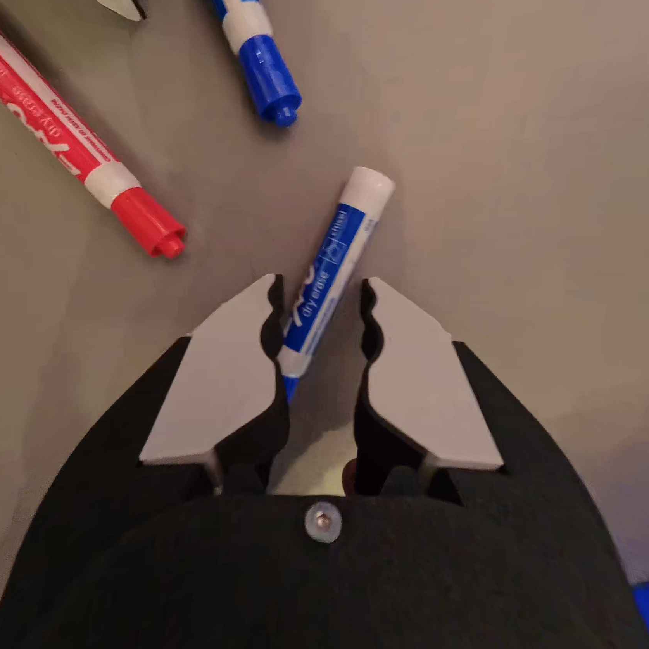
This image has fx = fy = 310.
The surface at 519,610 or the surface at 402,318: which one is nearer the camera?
surface at 519,610
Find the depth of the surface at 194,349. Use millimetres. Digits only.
87
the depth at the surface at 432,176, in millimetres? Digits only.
138
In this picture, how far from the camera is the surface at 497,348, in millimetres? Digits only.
159
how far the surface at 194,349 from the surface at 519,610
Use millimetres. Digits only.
82
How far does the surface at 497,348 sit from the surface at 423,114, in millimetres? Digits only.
115
